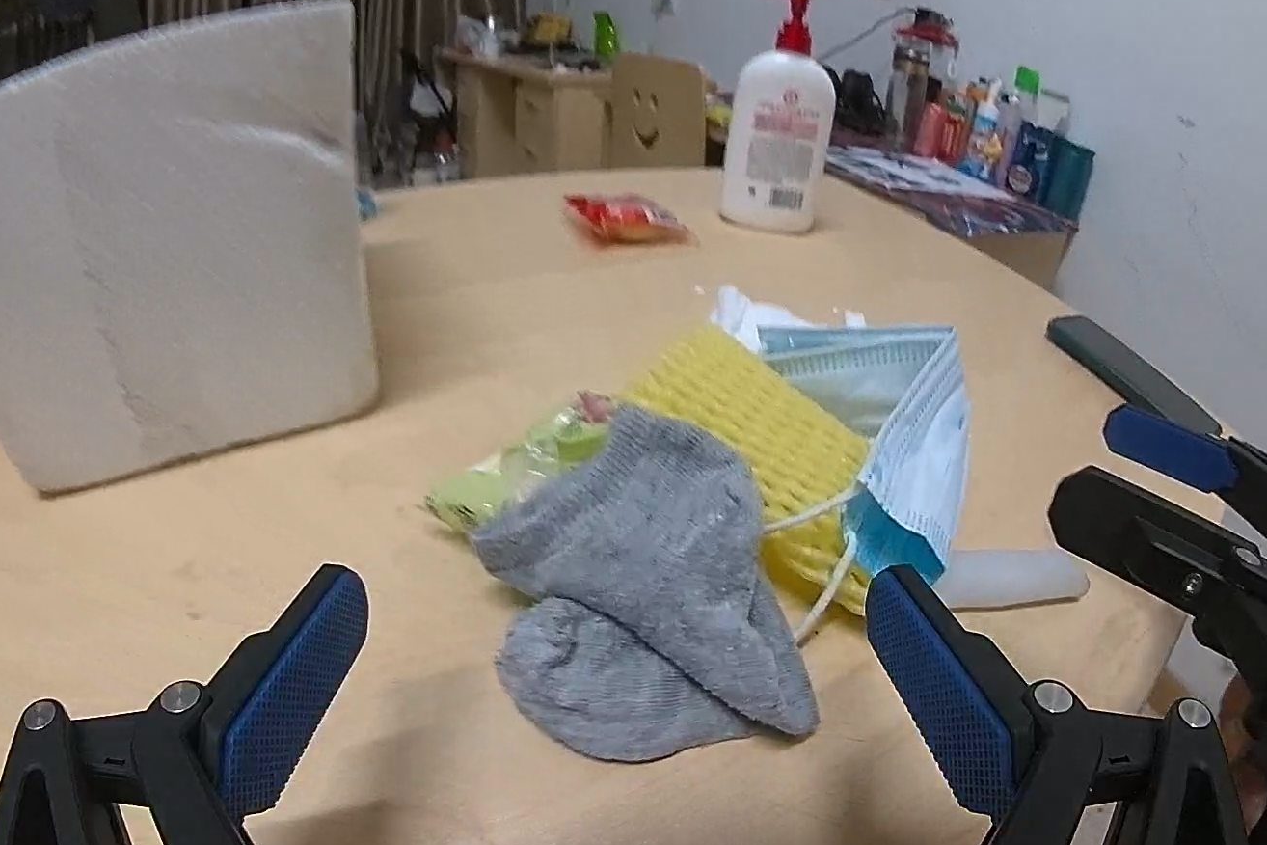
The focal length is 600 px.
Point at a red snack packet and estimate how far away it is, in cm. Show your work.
Position in the image: (619, 218)
Endpoints: (573, 218), (677, 218)
Size in the image = 677 − 573 = 104 px
True size ≈ 7.2 cm
Distance from the camera = focal length × true size / size in the image = 600 × 7.2 / 104 = 41.5 cm
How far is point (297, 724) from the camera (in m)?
0.07
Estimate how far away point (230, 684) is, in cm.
6.5
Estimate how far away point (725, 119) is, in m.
0.89
